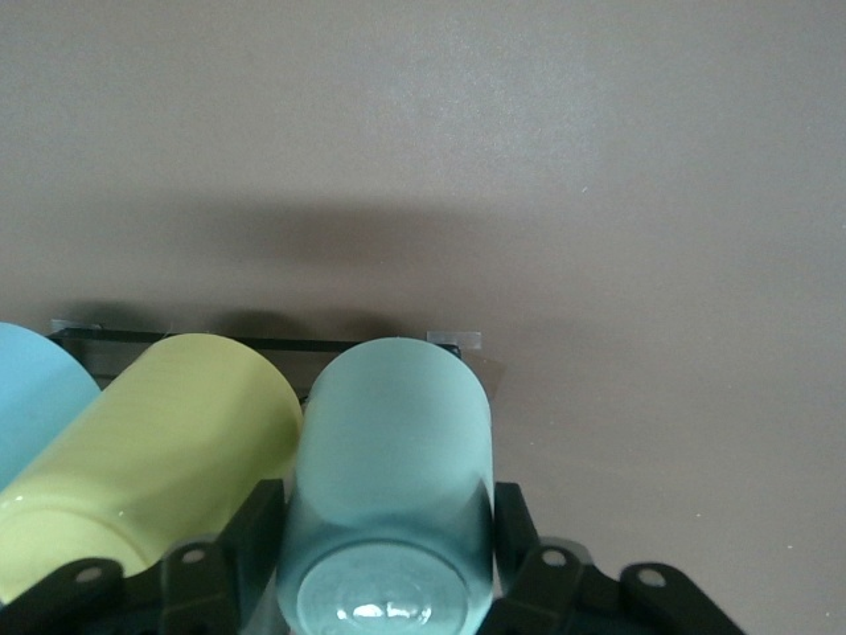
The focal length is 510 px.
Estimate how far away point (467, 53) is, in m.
0.245
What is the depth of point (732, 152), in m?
0.260
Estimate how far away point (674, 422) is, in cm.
30.3
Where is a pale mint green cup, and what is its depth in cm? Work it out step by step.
Location: (391, 437)
Edge pixels: (295, 486), (493, 486)
Apparent size = 493 - 295 = 198 px
True size ≈ 5.7 cm
Distance = focal length × true size / apparent size = 510 × 5.7 / 198 = 14.7 cm
